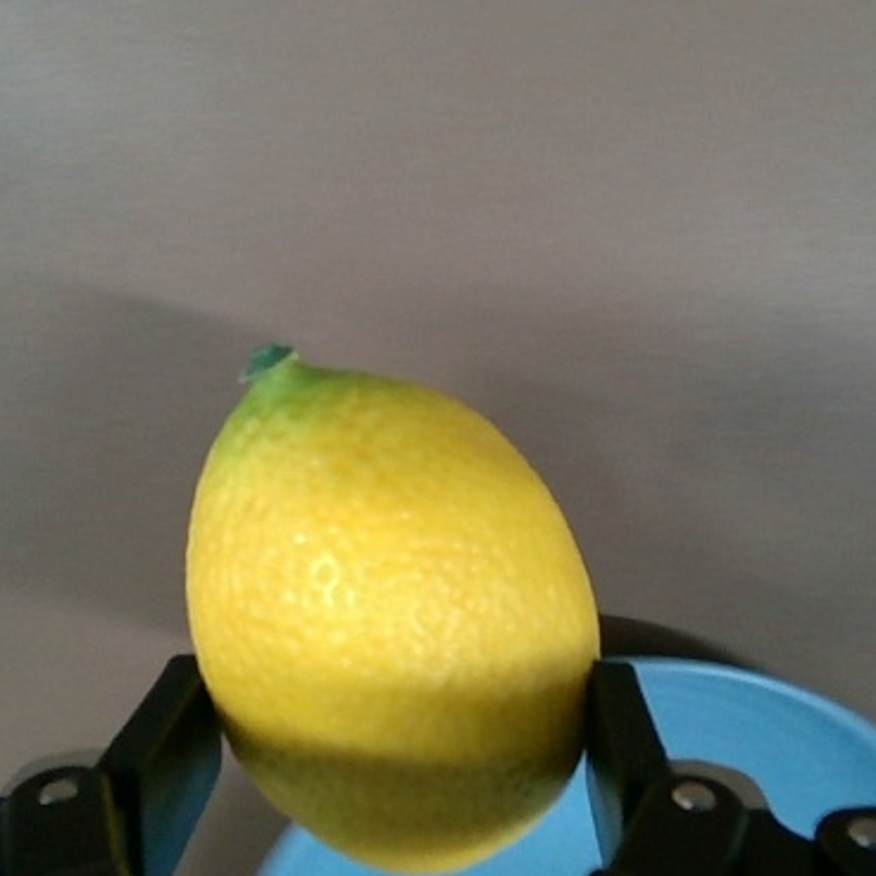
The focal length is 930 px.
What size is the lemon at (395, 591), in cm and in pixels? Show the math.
Real span: about 6.5 cm
Endpoints: (325, 840), (450, 398)
Span in pixels = sqrt((450 - 325)^2 + (840 - 398)^2) = 459 px
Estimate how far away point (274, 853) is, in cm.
24.7
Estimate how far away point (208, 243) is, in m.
0.220
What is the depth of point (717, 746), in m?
0.243
